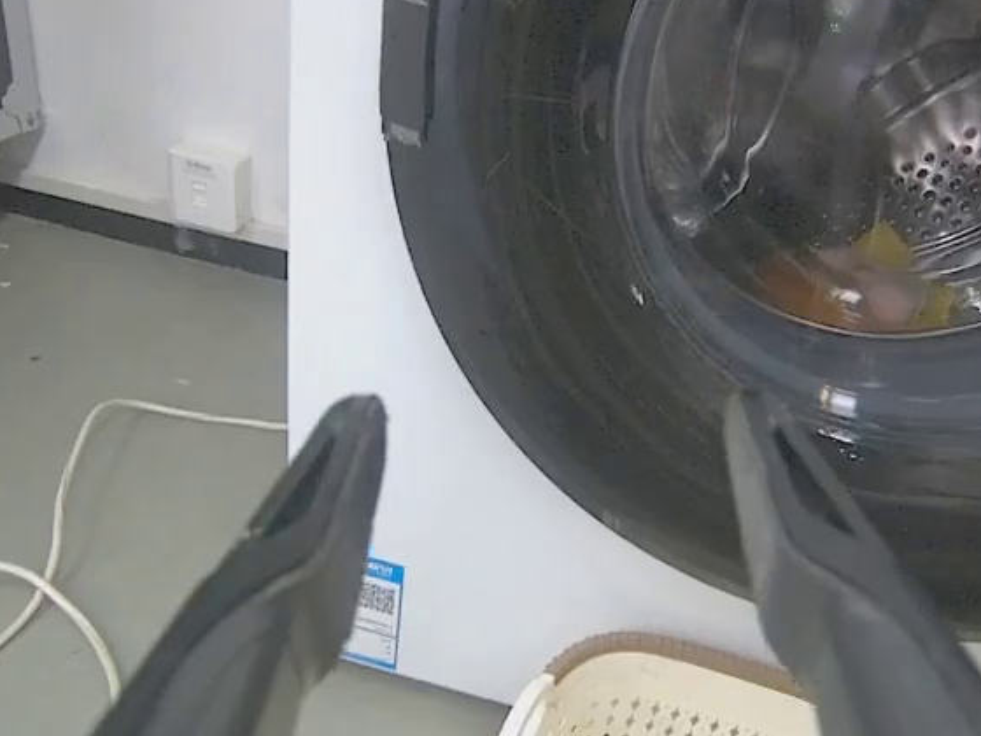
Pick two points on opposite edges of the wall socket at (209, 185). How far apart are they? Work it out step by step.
Real size ≈ 11.1 cm
Endpoints: (209, 144), (209, 230)
Size in pixels = 230 - 144 = 86 px
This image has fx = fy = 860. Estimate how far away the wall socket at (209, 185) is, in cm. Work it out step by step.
Depth = focal length × real size / size in pixels = 860 × 11.1 / 86 = 111.0 cm
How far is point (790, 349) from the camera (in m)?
0.456
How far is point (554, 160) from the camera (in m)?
0.389
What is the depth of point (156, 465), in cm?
81.6
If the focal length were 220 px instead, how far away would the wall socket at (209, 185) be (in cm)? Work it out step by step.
Depth = focal length × real size / size in pixels = 220 × 11.1 / 86 = 28.4 cm
